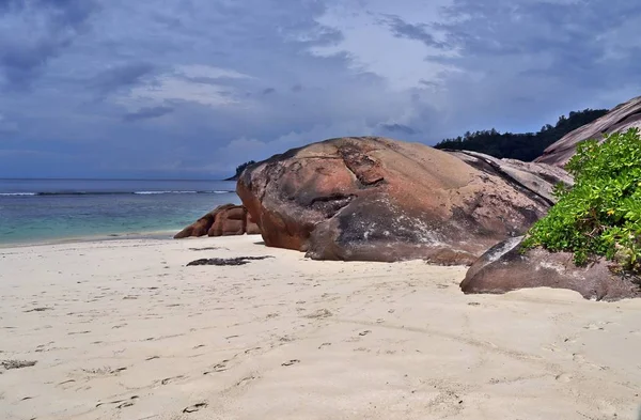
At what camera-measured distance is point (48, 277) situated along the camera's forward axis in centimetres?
555

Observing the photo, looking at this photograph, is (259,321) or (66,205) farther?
(66,205)

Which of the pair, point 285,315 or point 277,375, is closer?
point 277,375

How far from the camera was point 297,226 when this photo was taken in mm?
7215

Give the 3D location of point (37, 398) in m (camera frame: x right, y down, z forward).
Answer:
(-1.23, 0.82, 2.18)

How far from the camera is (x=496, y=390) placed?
6.73 ft

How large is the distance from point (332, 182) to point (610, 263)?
421 cm

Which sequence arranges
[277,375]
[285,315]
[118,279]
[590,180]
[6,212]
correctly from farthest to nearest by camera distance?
[6,212]
[118,279]
[590,180]
[285,315]
[277,375]

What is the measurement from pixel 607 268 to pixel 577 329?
94cm

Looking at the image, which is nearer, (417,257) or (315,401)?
(315,401)

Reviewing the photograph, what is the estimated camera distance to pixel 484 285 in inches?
148

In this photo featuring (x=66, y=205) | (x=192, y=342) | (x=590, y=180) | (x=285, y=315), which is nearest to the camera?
(x=192, y=342)

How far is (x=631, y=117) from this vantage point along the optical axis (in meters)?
8.69

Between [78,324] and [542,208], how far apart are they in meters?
6.23

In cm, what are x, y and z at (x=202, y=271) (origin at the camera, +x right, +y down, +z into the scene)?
(-133, 70, 563)

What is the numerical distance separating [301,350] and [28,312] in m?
2.40

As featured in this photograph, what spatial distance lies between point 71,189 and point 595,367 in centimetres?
6649

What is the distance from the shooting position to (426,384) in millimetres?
2143

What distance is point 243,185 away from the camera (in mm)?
8445

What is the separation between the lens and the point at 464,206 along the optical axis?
673 cm

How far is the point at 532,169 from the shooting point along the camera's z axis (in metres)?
8.76

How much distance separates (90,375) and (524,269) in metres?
2.96

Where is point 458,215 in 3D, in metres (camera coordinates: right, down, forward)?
(1.81, 0.07, 6.56)
